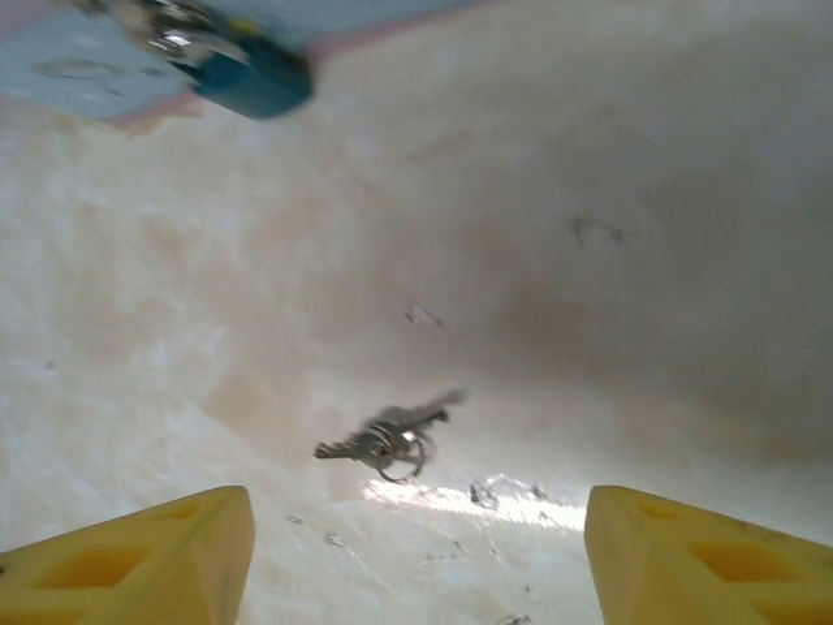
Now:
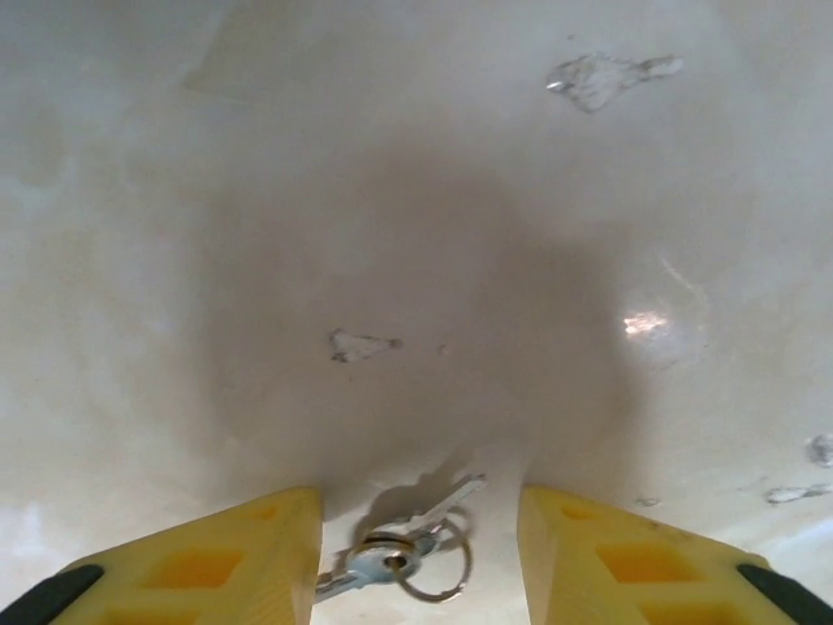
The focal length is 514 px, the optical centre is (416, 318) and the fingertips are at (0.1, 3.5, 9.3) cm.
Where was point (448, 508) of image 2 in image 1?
[421, 432]
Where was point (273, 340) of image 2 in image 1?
[383, 293]
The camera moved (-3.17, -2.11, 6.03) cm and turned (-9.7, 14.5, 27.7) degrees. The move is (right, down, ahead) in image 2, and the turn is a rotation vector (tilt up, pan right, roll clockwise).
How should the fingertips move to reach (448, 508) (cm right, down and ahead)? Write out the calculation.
Match in image 1: (421, 432)
Lens distortion: small
Corrected for the turn = (421, 432) rotated by (9.7, -14.5, -27.7) degrees = (327, 363)
Parallax in y = 363 - 508 = -145 px
Pixels from centre = 363 - 318 = 45 px
Depth = (focal length * move down - pixels from centre * move ahead) / parallax = (514 * (-2.11) - 45 * 6.03) / (-145) = (-1084.54 - 271.35) / (-145) = -1355.89 / (-145) = 9.4 cm
Right of the camera = (x - centre x) * depth / focal length = (448 - 416) * 9.4 / 514 = 0.6 cm
Down from the camera = (y - centre y) * depth / focal length = (508 - 318) * 9.4 / 514 = 3.5 cm
Offset = (right, down, depth) - fingertips = (0.6, 3.5, 9.4) - (0.1, 3.5, 9.3) = (0.5, 0.0, 0.1) cm
Between the fingers? yes
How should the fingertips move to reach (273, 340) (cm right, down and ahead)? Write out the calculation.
Match in image 1: (383, 293)
Lens distortion: small
Corrected for the turn = (383, 293) rotated by (9.7, -14.5, -27.7) degrees = (220, 256)
Parallax in y = 256 - 340 = -84 px
Pixels from centre = 256 - 318 = -62 px
Depth = (focal length * move down - pixels from centre * move ahead) / parallax = (514 * (-2.11) - (-62) * 6.03) / (-84) = (-1084.54 - (-373.86)) / (-84) = -710.68 / (-84) = 8.5 cm
Right of the camera = (x - centre x) * depth / focal length = (273 - 416) * 8.5 / 514 = -2.4 cm
Down from the camera = (y - centre y) * depth / focal length = (340 - 318) * 8.5 / 514 = 0.4 cm
Offset = (right, down, depth) - fingertips = (-2.4, 0.4, 8.5) - (0.1, 3.5, 9.3) = (-2.5, -3.1, -0.8) cm
Between the fingers? no
